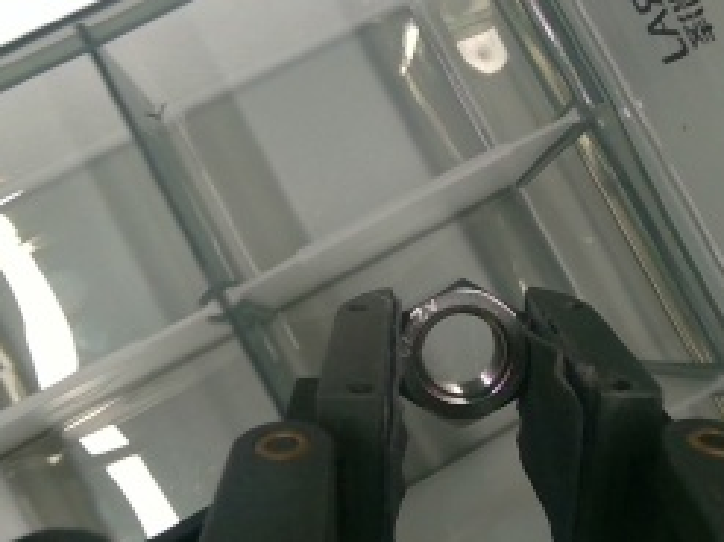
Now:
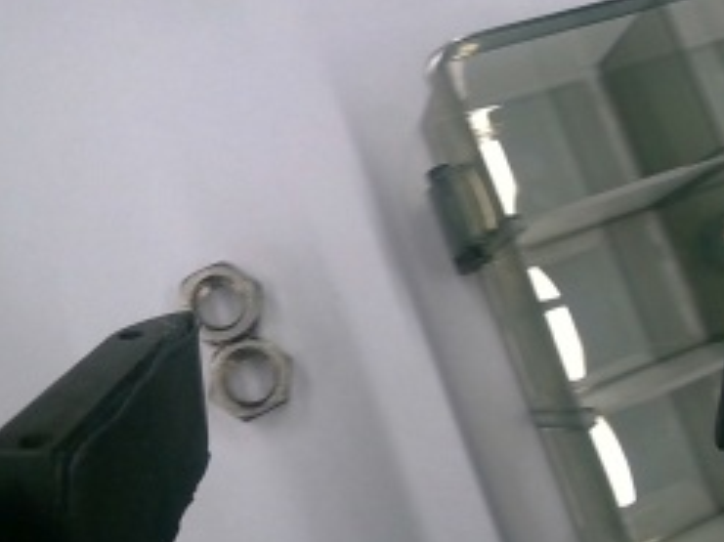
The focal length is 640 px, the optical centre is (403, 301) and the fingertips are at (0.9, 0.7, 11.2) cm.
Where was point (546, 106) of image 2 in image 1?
[89, 189]
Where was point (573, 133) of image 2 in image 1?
[134, 223]
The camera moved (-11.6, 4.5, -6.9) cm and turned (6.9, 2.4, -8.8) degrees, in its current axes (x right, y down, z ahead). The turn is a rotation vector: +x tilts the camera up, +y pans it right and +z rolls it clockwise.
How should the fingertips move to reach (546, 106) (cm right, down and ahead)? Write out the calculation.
Same point in image 1: (89, 189)
Lens distortion: small
Without the rotation = (89, 189) rotated by (-6.9, -2.4, 8.8) degrees = (76, 217)
Disparity in x = 76 - 546 = -470 px
Pixels from centre = 76 - 403 = -327 px
Depth = (focal length * move right - pixels from centre * move ahead) / disparity = (640 * (-11.6) - (-327) * (-6.9)) / (-470) = (-7424 - 2256.3) / (-470) = -9680.3 / (-470) = 20.6 cm
Right of the camera = (x - centre x) * depth / focal length = (546 - 403) * 20.6 / 640 = 4.6 cm
Down from the camera = (y - centre y) * depth / focal length = (106 - 301) * 20.6 / 640 = -6.3 cm
From the fingertips = (right, down, depth) - fingertips = (4.6, -6.3, 20.6) - (0.9, 0.7, 11.2) = (3.7, -7.0, 9.4) cm
Is that point where the fingertips would close? no
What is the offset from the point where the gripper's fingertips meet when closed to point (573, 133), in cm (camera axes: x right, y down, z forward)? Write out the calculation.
Same point in image 1: (134, 223)
Lens distortion: small
Without the rotation = (134, 223) rotated by (-6.9, -2.4, 8.8) degrees = (115, 257)
Disparity in x = 115 - 573 = -458 px
Pixels from centre = 115 - 403 = -288 px
Depth = (focal length * move right - pixels from centre * move ahead) / disparity = (640 * (-11.6) - (-288) * (-6.9)) / (-458) = (-7424 - 1987.2) / (-458) = -9411.2 / (-458) = 20.5 cm
Right of the camera = (x - centre x) * depth / focal length = (573 - 403) * 20.5 / 640 = 5.4 cm
Down from the camera = (y - centre y) * depth / focal length = (133 - 301) * 20.5 / 640 = -5.4 cm
From the fingertips = (right, down, depth) - fingertips = (5.4, -5.4, 20.5) - (0.9, 0.7, 11.2) = (4.5, -6.1, 9.3) cm
Is that point where the fingertips would close? no
